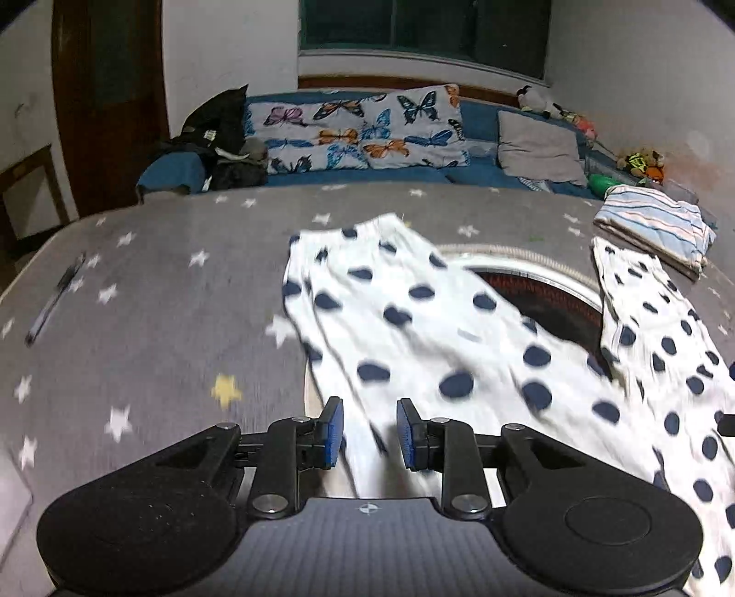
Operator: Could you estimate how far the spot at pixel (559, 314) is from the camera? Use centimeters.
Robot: 27.3 centimeters.
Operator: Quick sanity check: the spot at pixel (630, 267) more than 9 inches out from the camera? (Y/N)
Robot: Y.
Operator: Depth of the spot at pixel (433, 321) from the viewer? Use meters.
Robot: 0.252 meters.
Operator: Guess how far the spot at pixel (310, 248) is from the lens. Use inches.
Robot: 11.9 inches.
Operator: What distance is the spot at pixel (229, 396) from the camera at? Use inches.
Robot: 7.6 inches.
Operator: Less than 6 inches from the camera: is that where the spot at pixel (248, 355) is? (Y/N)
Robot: N.
